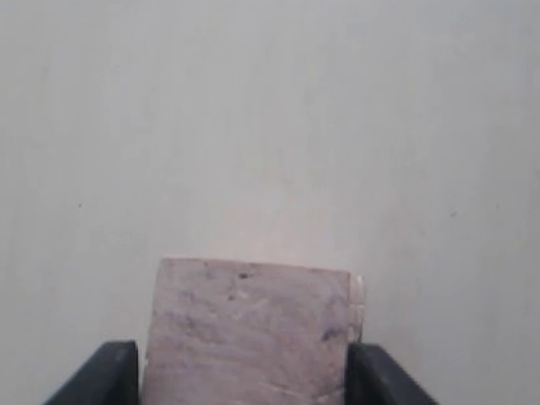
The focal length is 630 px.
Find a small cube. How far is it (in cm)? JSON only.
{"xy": [241, 388], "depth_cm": 9.8}
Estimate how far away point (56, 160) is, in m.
0.383
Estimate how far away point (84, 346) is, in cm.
36.0
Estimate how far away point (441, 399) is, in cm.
33.6
